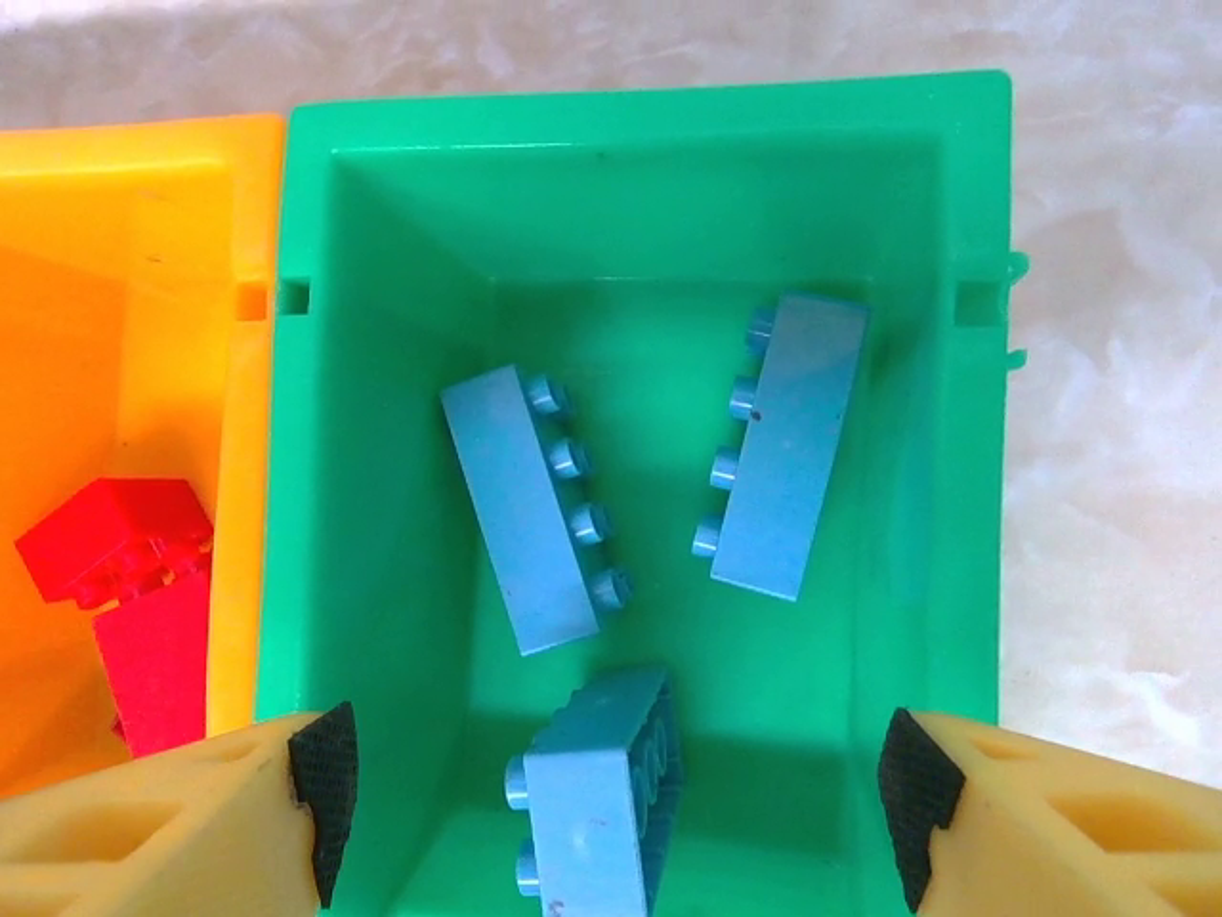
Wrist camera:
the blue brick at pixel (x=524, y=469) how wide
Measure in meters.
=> Approximately 0.025 m.
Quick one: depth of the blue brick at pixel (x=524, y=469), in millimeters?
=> Approximately 168 mm.
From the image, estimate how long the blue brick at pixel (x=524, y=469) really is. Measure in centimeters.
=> Approximately 6.3 cm.
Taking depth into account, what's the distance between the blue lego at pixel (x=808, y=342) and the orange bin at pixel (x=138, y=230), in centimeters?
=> Approximately 15.5 cm.
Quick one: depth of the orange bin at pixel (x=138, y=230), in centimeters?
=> Approximately 17.3 cm.
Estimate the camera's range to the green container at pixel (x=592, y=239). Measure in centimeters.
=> Approximately 16.7 cm.
